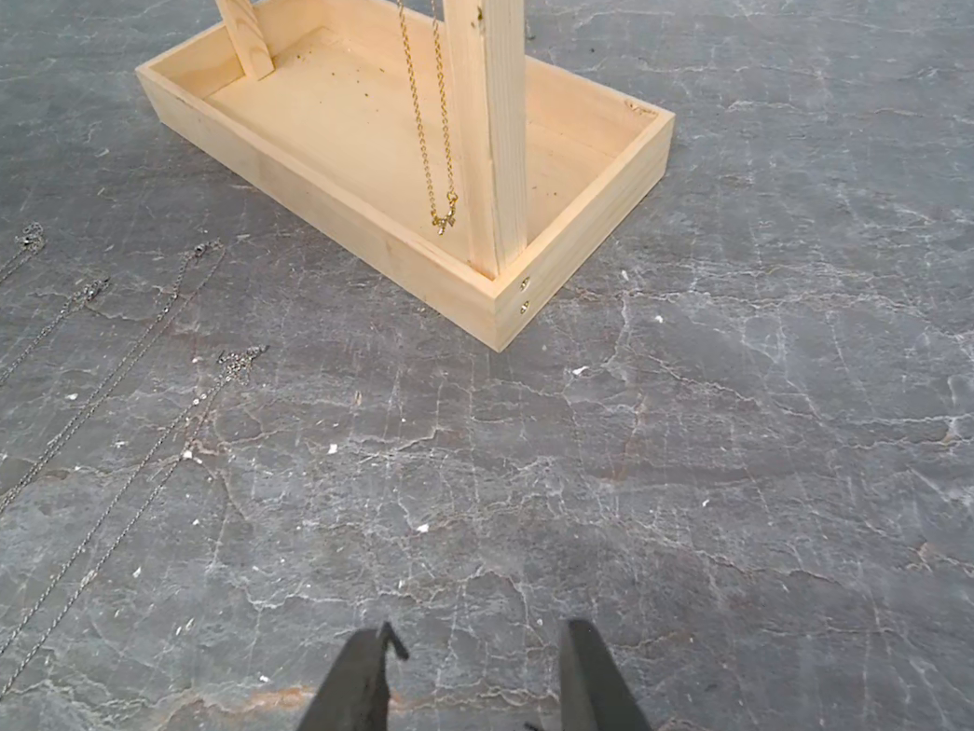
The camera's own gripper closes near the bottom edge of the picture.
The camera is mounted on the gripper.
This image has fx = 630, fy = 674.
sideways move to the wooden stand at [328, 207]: Left by 0.079 m.
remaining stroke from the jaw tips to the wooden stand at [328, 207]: 0.262 m.
